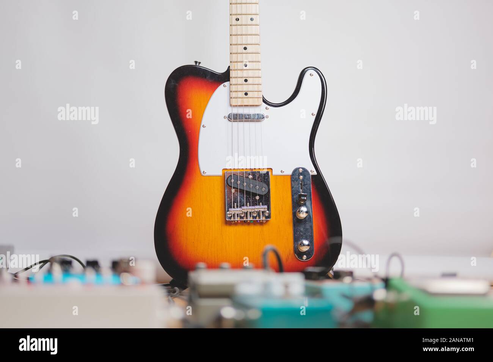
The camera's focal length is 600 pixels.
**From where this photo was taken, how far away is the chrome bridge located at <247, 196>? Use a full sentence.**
In camera coordinates, the chrome bridge located at <247, 196> has a depth of 100.6 cm.

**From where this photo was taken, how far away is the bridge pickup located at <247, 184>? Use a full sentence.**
In camera coordinates, the bridge pickup located at <247, 184> has a depth of 100.8 cm.

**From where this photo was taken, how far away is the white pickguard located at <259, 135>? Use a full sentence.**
In camera coordinates, the white pickguard located at <259, 135> has a depth of 104.1 cm.

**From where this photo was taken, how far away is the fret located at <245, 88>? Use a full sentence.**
In camera coordinates, the fret located at <245, 88> has a depth of 104.6 cm.

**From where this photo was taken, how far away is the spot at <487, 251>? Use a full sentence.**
In camera coordinates, the spot at <487, 251> has a depth of 129.1 cm.

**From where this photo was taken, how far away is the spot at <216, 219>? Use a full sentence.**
In camera coordinates, the spot at <216, 219> has a depth of 99.8 cm.

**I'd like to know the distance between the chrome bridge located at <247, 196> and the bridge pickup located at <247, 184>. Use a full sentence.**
A straight line from the chrome bridge located at <247, 196> to the bridge pickup located at <247, 184> would be 2.0 cm long.

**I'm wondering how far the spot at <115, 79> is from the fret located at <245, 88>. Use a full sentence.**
distance from the fret located at <245, 88> to the spot at <115, 79> is roughly 34.8 cm

